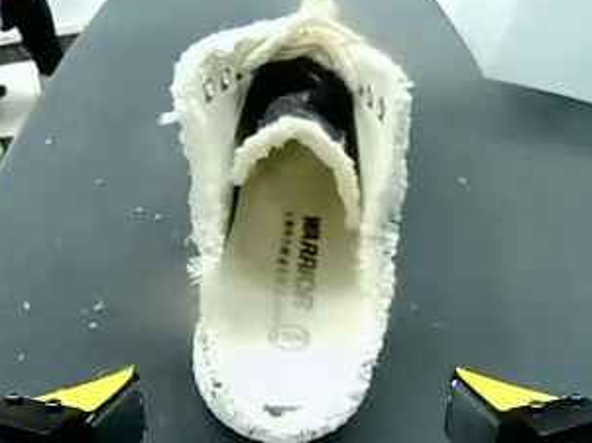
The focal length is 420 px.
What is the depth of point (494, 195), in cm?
25.6
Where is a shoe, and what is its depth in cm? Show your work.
Pixel: (290, 115)
Edges: (191, 219), (398, 219)
Apparent size = 398 - 191 = 207 px
Physical size ≈ 7.5 cm
Distance from the camera = focal length · physical size / apparent size = 420 · 7.5 / 207 = 15.2 cm
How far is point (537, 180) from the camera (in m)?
0.27
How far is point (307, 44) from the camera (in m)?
0.19
